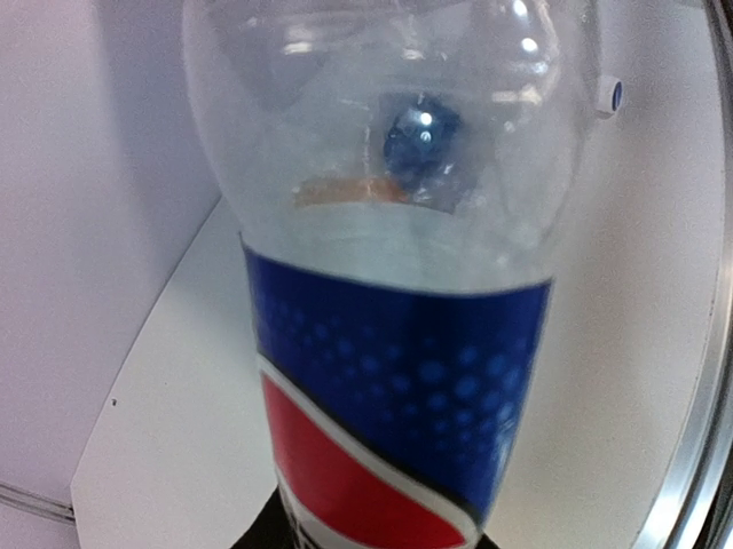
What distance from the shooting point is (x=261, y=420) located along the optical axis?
31.1 centimetres

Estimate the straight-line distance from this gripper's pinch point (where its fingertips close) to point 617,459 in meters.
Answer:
0.143

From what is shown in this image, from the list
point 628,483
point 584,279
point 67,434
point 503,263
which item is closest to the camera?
point 628,483

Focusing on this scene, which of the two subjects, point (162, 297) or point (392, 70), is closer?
point (392, 70)

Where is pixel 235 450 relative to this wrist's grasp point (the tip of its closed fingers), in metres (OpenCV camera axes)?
(-0.115, 0.110, 0.218)

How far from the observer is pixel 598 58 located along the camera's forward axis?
0.278 meters

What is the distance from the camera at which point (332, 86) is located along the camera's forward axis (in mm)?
288

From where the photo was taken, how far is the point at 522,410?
0.194 meters

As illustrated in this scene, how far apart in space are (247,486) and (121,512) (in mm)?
273

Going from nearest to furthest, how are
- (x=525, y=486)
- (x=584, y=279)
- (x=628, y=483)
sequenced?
(x=628, y=483), (x=525, y=486), (x=584, y=279)

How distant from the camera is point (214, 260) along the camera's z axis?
1.764 ft

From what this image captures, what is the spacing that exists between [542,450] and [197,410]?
346 mm

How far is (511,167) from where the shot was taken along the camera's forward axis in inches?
10.34

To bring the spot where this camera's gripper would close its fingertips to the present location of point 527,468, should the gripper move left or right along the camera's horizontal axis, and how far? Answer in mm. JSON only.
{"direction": "right", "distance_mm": 86}

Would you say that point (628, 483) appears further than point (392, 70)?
No

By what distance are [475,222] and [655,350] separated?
143 millimetres

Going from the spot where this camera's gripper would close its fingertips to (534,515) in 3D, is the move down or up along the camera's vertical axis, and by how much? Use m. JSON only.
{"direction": "down", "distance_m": 0.073}

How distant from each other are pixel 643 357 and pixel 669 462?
0.058m

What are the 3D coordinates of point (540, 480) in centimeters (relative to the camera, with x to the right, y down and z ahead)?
(9.1, 11.0, 16.7)

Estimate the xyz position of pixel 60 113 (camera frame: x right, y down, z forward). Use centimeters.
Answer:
(-47.5, -24.2, 44.8)

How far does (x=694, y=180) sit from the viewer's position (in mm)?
185

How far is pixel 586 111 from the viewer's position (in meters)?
0.256

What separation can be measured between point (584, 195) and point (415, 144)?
130 millimetres

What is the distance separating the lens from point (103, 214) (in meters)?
0.532

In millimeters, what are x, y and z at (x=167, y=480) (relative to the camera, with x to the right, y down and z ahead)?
(-215, 233, 346)

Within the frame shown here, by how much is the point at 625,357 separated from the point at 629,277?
0.159 ft

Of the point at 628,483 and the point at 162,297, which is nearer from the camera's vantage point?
the point at 628,483
